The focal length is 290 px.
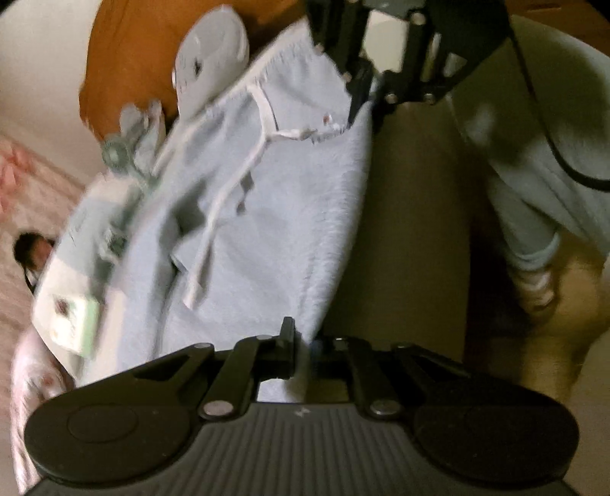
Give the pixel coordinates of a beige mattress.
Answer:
(412,229)

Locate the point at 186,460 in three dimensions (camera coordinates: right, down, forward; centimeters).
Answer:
(-2.2, 3.9, 4.1)

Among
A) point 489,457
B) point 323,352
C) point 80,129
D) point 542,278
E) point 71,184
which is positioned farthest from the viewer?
point 71,184

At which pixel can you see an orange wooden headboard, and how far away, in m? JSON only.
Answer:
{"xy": [125, 57], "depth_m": 0.800}

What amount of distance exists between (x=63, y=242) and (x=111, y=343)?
51.4cm

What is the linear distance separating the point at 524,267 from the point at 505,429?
0.37 metres

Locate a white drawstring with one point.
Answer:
[228,182]

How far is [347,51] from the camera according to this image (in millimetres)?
158

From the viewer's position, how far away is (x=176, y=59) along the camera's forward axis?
709 mm

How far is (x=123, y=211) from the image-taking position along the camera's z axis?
2.391ft

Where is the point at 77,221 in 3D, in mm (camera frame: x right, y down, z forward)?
(-758, -123, 734)

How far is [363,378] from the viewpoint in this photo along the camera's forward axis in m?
0.07

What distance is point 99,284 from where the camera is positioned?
69.0cm

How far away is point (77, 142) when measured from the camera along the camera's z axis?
5.575ft

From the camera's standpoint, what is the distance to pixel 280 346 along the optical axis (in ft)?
0.35

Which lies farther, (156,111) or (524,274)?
(156,111)

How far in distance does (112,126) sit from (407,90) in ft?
5.60

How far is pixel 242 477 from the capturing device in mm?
39

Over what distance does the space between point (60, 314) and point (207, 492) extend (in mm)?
947

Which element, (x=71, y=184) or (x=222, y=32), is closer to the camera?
(x=222, y=32)
